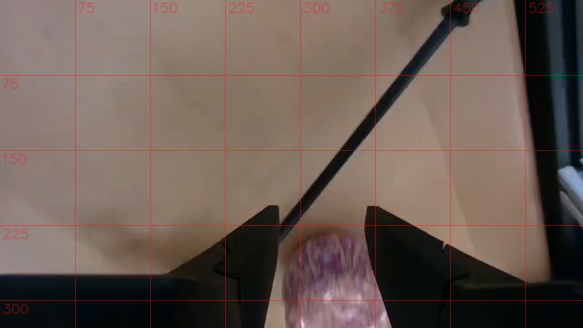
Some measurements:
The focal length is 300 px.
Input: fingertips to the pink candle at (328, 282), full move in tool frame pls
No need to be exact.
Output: 1 cm right / 5 cm down / 2 cm forward
